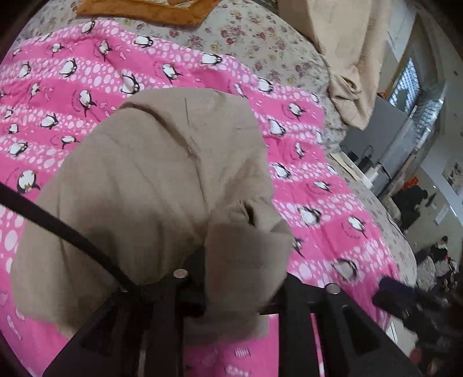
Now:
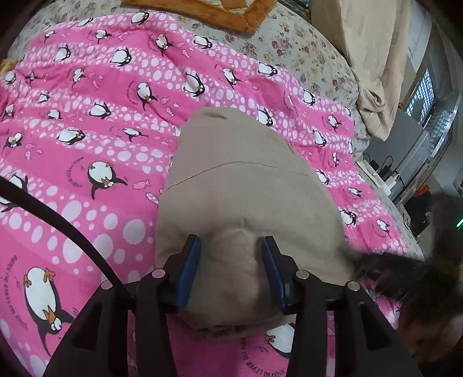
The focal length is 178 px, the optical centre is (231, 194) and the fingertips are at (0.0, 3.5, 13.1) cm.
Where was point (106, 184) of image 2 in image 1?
[26, 190]
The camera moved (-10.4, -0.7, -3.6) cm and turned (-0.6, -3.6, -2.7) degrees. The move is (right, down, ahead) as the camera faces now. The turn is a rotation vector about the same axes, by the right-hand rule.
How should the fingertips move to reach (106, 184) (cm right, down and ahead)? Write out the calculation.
In image 1: (26, 190)
Lens distortion: too large to triangulate
Estimated depth ≈ 14.6 cm
Right of the camera ≈ -12.5 cm
Down from the camera ≈ -1.0 cm
Offset = (right, down, depth) − fingertips = (-12.5, -1.0, 14.6) − (0.0, 3.5, 13.1) = (-12.5, -4.5, 1.5) cm
Would the fingertips close on that exact spot? no
